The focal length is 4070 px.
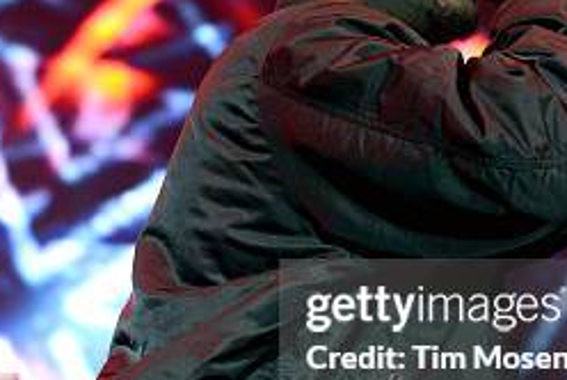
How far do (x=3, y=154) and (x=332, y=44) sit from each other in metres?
4.25

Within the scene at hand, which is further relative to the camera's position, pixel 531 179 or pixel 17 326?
pixel 17 326

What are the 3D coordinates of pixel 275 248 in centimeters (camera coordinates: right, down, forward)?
(-1, 4, 269)

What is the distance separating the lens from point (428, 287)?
2.65 metres

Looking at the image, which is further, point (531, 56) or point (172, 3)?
point (172, 3)

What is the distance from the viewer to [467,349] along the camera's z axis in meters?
2.60

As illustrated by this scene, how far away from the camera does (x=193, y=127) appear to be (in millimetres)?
2864

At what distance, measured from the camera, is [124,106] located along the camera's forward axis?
703 cm

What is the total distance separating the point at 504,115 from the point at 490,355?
0.17 m

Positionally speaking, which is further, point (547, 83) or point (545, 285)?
point (545, 285)

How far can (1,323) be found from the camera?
6763 mm

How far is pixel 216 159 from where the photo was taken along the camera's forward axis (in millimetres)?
2799

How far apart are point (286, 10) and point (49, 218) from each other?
3987mm

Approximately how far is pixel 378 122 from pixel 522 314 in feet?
1.46

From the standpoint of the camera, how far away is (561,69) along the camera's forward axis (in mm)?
2612

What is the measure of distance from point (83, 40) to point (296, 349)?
4.58m

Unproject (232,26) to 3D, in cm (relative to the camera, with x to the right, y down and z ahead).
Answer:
(-9, -29, 723)

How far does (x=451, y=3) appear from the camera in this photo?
309 cm

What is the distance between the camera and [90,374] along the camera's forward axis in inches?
268

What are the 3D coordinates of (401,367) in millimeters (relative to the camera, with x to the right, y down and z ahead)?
(74, 112, 2565)

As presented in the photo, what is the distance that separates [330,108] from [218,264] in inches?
5.6
